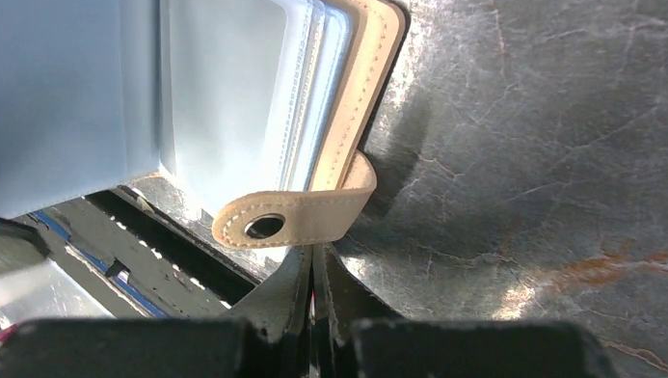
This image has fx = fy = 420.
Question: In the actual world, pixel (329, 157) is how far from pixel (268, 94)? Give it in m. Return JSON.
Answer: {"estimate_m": 0.026}

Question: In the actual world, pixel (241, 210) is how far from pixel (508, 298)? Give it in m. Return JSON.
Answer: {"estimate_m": 0.078}

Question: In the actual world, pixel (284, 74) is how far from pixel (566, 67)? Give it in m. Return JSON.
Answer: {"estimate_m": 0.068}

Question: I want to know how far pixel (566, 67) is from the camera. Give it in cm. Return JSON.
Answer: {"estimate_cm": 8.7}

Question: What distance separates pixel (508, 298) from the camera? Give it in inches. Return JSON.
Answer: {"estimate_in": 4.7}

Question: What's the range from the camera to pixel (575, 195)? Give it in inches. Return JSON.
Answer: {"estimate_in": 3.8}

